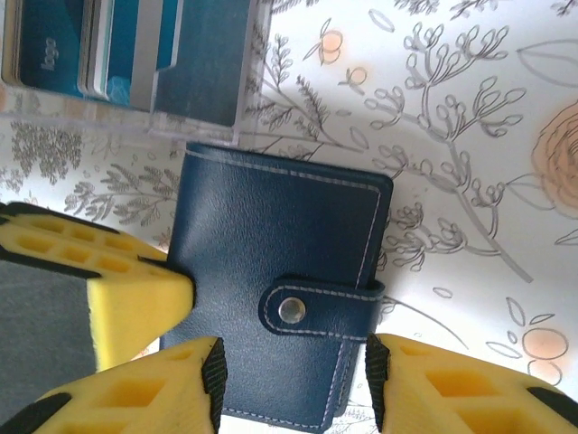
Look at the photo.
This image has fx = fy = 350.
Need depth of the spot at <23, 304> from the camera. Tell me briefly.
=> Looking through the camera, the spot at <23, 304> is about 3.7 inches away.
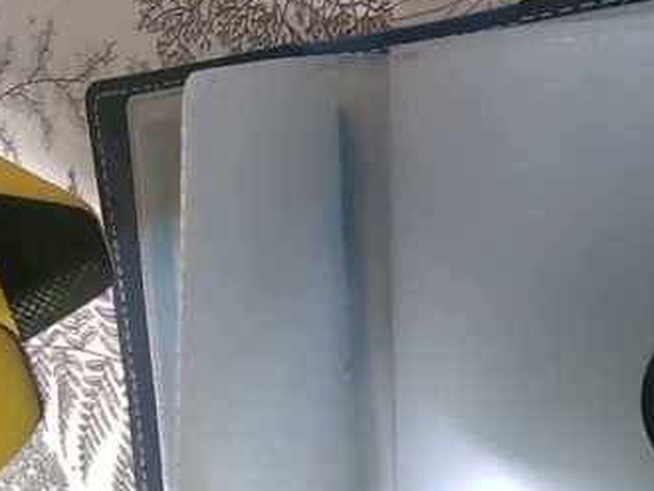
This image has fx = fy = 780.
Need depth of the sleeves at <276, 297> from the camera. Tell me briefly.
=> Looking through the camera, the sleeves at <276, 297> is about 4.8 inches away.
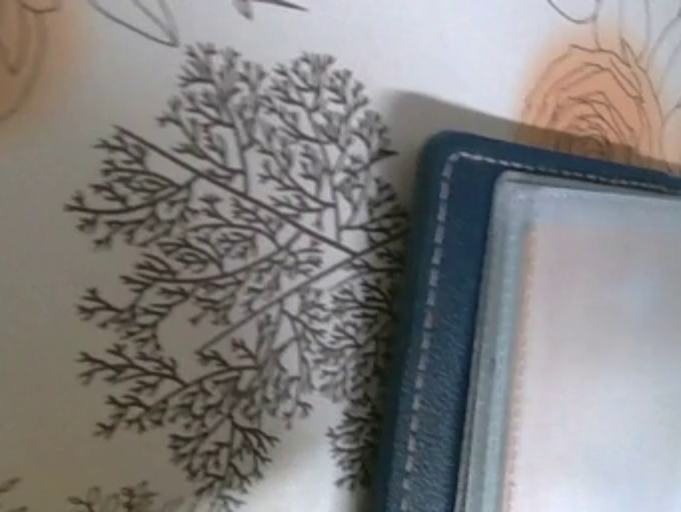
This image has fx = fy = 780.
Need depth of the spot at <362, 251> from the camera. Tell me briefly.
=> Looking through the camera, the spot at <362, 251> is about 4.3 inches away.
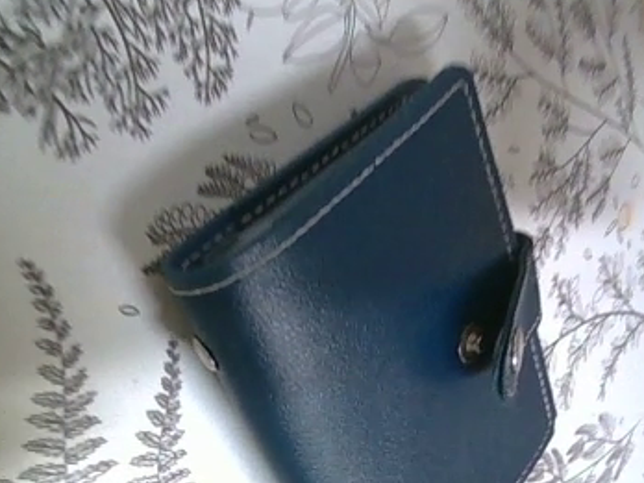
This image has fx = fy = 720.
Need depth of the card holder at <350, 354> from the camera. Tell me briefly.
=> Looking through the camera, the card holder at <350, 354> is about 5.0 inches away.
